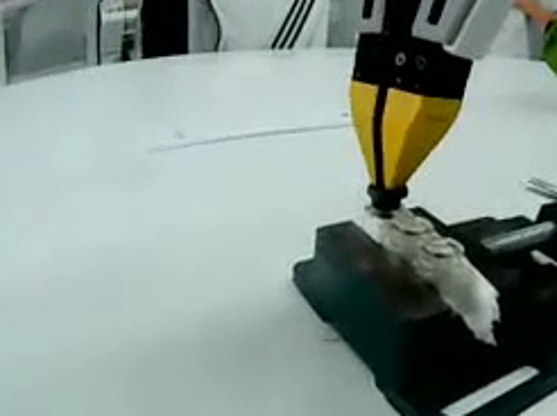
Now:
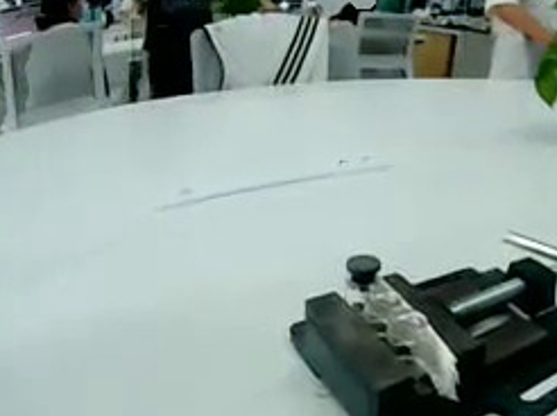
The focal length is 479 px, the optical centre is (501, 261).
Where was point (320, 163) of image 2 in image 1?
[322, 116]
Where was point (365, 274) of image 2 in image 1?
[390, 197]
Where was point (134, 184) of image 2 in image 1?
[125, 130]
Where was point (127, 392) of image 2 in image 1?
[103, 333]
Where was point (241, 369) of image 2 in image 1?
[236, 310]
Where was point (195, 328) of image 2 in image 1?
[185, 267]
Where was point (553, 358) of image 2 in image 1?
out of view
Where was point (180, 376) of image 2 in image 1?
[164, 317]
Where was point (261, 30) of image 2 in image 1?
out of view
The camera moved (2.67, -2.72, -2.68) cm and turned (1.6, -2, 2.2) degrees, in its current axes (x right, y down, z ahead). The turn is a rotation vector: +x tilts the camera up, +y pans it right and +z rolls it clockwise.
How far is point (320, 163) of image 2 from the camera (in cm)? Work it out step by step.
Match in image 1: (322, 116)
Lens distortion: too large to triangulate
Depth ≈ 56.1 cm
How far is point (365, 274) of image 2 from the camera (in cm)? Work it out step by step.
Match in image 1: (390, 197)
Lens distortion: small
Without the rotation = (390, 197) rotated by (-1.6, 2, -2.2) degrees = (406, 215)
Shift in y = 215 - 274 = -59 px
Pixels from centre = 215 - 261 = -46 px
Depth = (focal length * move down - pixels from centre * move ahead) / shift = (479 * (-2.72) - (-46) * (-2.68)) / (-59) = (-1302.88 - 123.28) / (-59) = -1426.16 / (-59) = 24.2 cm
